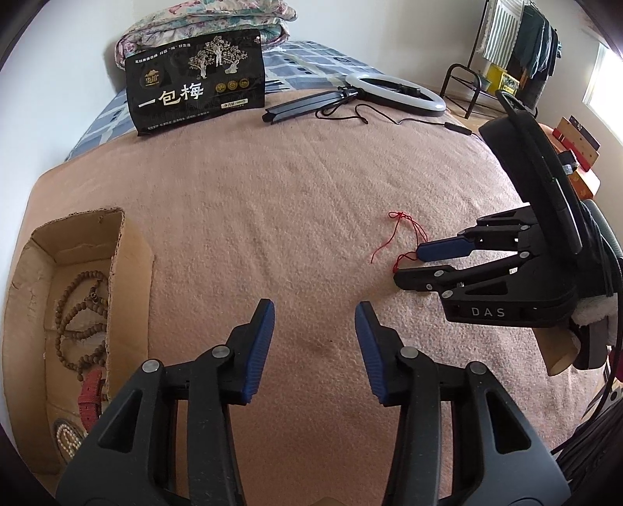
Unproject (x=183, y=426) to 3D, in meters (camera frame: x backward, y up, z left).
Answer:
(-0.116, -0.129, 0.092)

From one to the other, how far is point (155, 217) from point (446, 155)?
421 mm

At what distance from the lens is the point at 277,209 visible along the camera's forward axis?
232 mm

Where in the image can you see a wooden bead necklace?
(75,308)

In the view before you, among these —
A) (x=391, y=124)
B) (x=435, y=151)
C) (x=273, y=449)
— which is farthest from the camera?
(x=391, y=124)

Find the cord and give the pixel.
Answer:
(402, 215)

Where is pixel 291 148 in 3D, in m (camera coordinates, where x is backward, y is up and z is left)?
(-0.295, 0.125, 0.027)

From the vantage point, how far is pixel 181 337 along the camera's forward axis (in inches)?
6.07

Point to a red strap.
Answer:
(91, 396)

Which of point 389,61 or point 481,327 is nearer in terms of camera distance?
point 481,327

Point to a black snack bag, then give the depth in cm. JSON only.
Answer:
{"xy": [196, 79], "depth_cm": 28.7}

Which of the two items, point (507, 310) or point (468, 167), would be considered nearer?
point (507, 310)

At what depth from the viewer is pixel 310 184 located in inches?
10.07

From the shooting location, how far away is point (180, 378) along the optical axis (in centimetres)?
6.4

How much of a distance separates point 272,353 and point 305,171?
198 millimetres

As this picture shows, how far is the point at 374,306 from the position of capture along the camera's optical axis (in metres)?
0.181

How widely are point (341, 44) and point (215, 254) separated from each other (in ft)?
5.566

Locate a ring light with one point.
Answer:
(395, 93)

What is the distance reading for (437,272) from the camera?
0.503 feet

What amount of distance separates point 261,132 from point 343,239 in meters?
0.212

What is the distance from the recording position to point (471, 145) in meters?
0.373

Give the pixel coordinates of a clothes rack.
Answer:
(506, 51)

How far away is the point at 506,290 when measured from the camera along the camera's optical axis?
9.5cm
